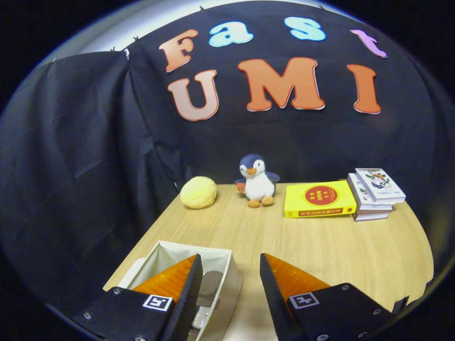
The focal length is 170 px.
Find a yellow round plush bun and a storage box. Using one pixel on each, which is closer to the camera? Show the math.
Yellow round plush bun: at (200, 188), depth ≈ 69.3 cm
Storage box: at (168, 252), depth ≈ 38.1 cm
Comparison: 38.1 < 69.3
Answer: storage box
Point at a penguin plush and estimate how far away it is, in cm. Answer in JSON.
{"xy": [259, 181], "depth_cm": 66.0}
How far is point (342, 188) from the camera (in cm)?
54.8
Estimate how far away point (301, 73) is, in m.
0.520
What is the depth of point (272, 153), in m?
0.817
